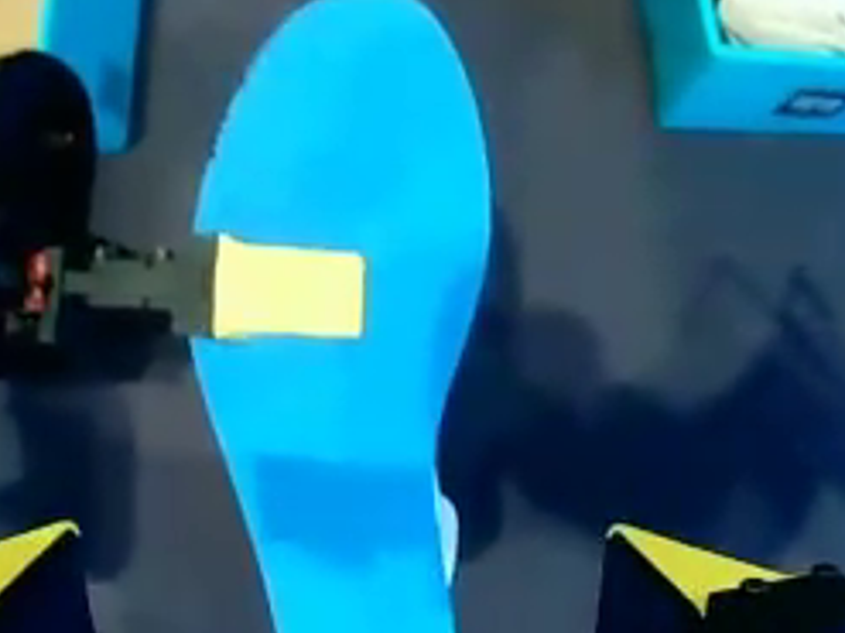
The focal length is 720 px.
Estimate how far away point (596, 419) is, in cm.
48.0
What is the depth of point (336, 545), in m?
0.207
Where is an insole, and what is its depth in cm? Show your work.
Pixel: (347, 152)
Opposite edges: (192, 352), (452, 372)
Apparent size = √((452 - 192)² + (372 - 352)²) = 261 px
Physical size ≈ 7.6 cm
Depth = focal length · physical size / apparent size = 720 · 7.6 / 261 = 21.0 cm
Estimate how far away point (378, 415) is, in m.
0.198
